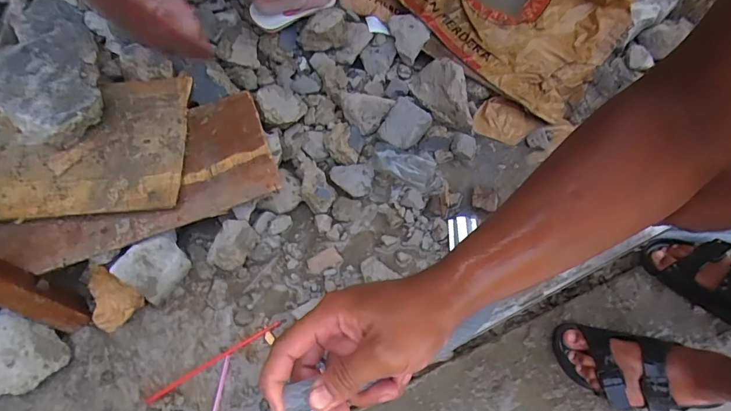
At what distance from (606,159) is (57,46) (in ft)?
3.348

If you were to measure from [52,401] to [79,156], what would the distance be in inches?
17.35

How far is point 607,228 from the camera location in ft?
0.978

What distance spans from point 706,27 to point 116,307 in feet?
2.946

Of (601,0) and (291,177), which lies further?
(601,0)

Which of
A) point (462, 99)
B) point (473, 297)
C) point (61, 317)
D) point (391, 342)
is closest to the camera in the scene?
point (391, 342)

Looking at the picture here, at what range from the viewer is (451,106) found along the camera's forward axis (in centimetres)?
92.6

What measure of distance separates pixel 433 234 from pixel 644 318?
1.266ft

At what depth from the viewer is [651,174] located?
0.966 feet

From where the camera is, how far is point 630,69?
1029mm

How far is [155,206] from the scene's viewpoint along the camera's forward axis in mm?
768

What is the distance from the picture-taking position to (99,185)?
787mm

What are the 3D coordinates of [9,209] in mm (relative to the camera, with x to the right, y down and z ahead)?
(-628, 7, 755)

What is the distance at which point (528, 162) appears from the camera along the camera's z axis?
0.913 m

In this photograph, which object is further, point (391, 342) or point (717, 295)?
point (717, 295)

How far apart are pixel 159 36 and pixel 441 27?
2.073 ft

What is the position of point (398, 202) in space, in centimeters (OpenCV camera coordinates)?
(6.8, -0.6, 86.4)

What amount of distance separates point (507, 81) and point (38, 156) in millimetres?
970

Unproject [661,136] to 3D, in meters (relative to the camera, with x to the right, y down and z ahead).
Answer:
(0.207, -0.048, 0.294)

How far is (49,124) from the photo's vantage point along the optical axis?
0.768 meters

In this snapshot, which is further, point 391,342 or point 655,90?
point 655,90

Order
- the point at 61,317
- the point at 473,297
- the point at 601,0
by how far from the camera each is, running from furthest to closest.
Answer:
the point at 601,0 > the point at 61,317 > the point at 473,297

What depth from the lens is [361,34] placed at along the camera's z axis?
39.37 inches
